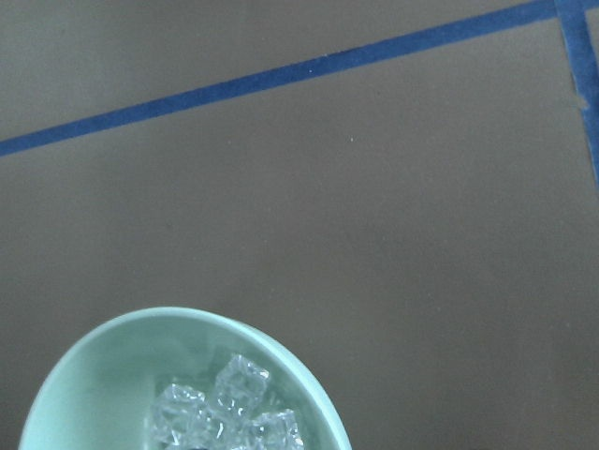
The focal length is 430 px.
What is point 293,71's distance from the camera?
0.22m

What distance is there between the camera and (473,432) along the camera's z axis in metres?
0.18

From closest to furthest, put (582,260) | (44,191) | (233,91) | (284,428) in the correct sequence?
(582,260), (284,428), (233,91), (44,191)

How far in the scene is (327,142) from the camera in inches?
8.27

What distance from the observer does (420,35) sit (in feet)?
0.66

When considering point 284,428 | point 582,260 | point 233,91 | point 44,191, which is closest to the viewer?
point 582,260

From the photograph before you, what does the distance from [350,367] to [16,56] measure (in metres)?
0.29

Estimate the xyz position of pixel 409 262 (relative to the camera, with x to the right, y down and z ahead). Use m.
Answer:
(0.049, 0.018, 0.192)

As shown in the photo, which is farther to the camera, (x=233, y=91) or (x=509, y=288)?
(x=233, y=91)

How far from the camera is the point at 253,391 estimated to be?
199 mm

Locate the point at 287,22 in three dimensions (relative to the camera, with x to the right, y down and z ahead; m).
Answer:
(-0.006, -0.104, 0.224)

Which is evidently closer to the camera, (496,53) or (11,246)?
(496,53)

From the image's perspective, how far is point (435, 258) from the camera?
0.19 meters

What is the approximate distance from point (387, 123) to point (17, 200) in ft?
0.75

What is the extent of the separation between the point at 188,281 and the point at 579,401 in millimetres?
180

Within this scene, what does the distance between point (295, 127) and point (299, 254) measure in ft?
0.21

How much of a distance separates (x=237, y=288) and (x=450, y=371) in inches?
4.13

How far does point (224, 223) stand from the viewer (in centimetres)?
22.2

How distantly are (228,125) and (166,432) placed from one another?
0.16 meters

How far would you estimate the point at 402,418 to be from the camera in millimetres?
185

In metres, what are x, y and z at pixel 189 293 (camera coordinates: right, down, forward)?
(-0.057, 0.036, 0.223)

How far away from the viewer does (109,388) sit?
0.669 feet
